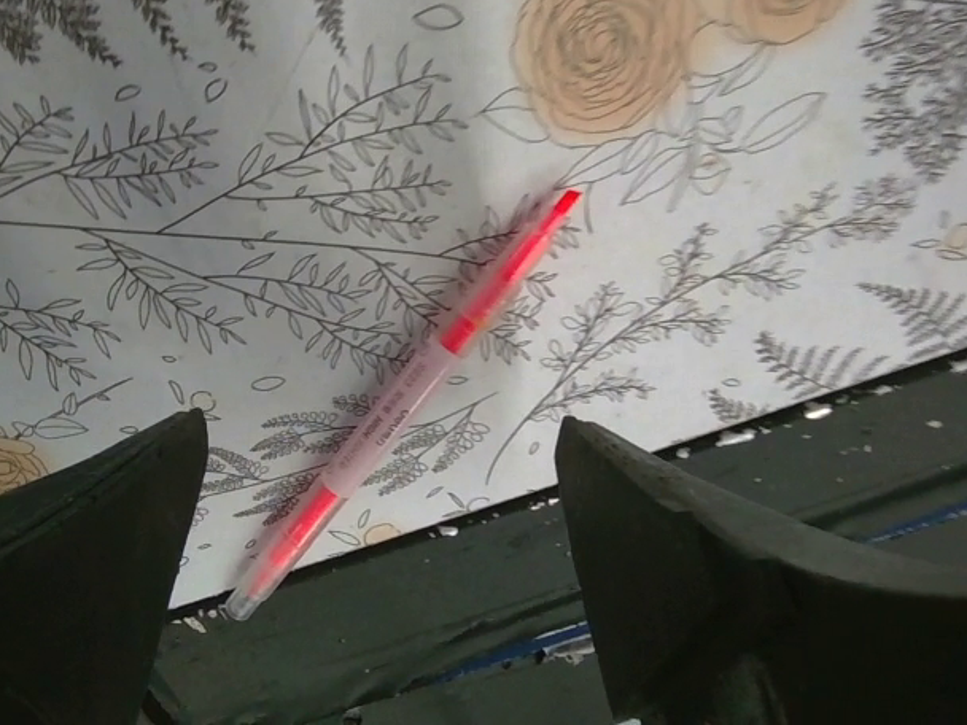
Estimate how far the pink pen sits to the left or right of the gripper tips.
Right: 0.008 m
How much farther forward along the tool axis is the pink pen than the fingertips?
0.016 m
